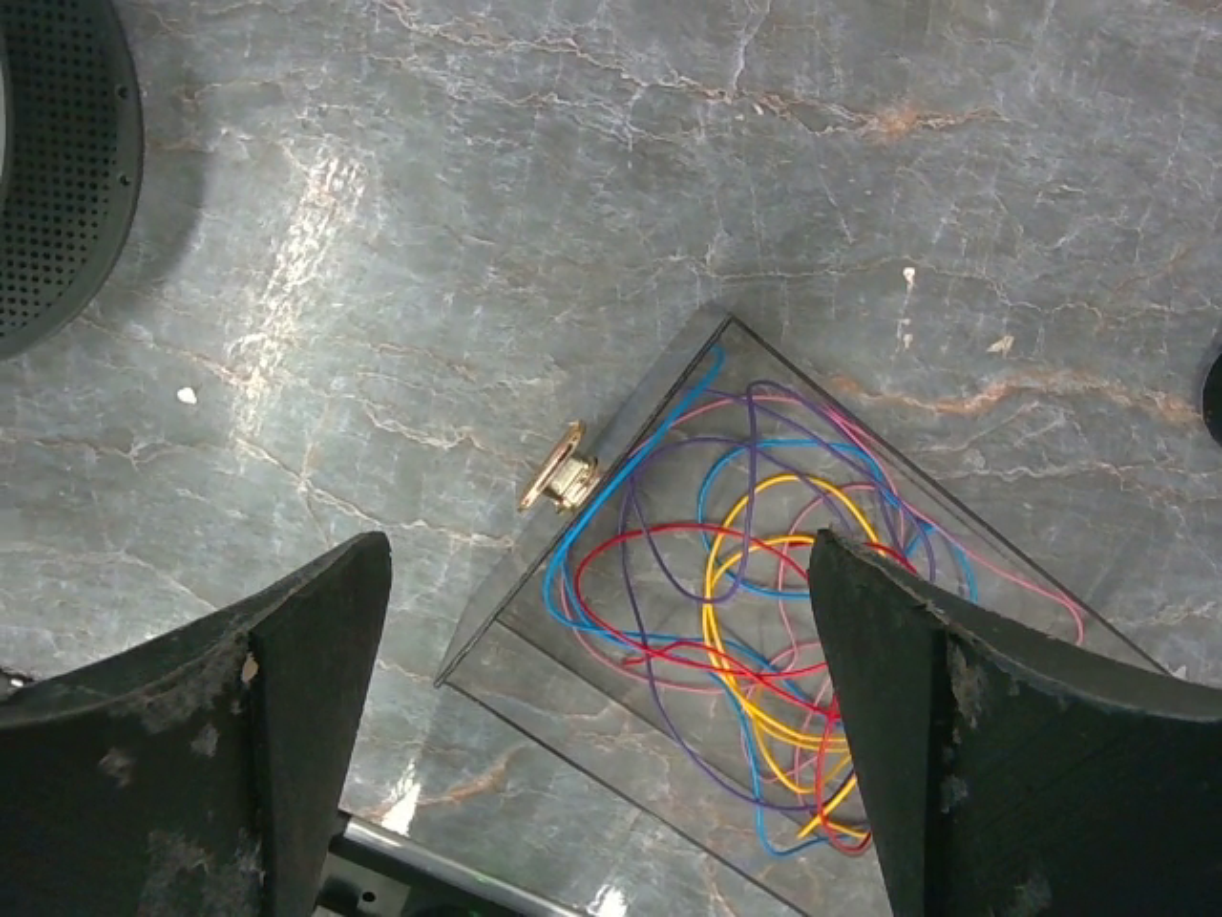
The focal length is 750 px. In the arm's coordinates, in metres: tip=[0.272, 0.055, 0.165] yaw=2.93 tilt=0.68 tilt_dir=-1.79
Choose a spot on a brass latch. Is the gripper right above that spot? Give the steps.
Brass latch: at (558, 469)
Going straight down, the gripper lands at: (596, 426)
Gap right in the picture ≈ -0.014 m
Gap up in the picture ≈ -0.008 m
Picture right, in the arm's axes = (cos(yaw), sin(yaw)) = (cos(2.93), sin(2.93)) = (-0.978, 0.210)
Picture up, in the arm's axes = (-sin(yaw), cos(yaw)) = (-0.210, -0.978)
Move = gap right × picture right + gap up × picture up = -0.014 × (-0.978, 0.210) + (-0.008) × (-0.210, -0.978) = (0.015, 0.005) m
New position = tip + move = (0.272, 0.055) + (0.015, 0.005) = (0.287, 0.060) m
Length of the move = √(0.015² + 0.005²) = 0.016 m
Lined up (within 0.02 m)? 0.016 < 0.02, so yes
